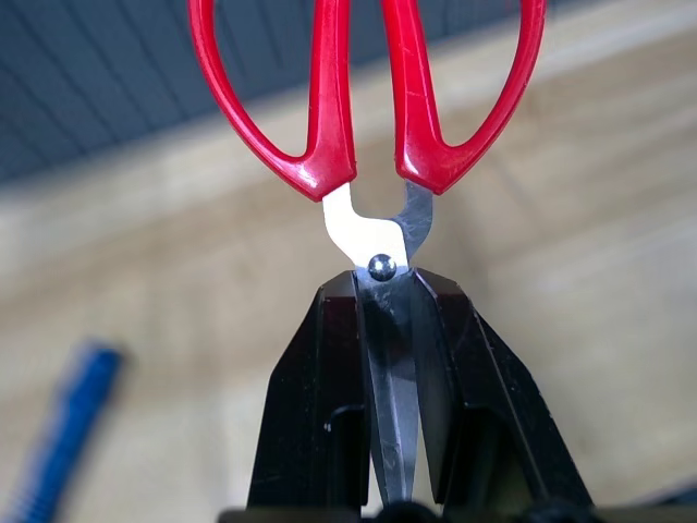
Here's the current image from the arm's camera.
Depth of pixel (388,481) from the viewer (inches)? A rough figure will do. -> 4 in, roughly.
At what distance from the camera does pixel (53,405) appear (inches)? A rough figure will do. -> It's about 9 in away.
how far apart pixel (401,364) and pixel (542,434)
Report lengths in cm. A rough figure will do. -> ~4 cm
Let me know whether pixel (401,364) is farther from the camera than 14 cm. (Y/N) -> N.
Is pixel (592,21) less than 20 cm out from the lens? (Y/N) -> N.
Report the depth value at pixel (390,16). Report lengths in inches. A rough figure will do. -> That's 4 in.
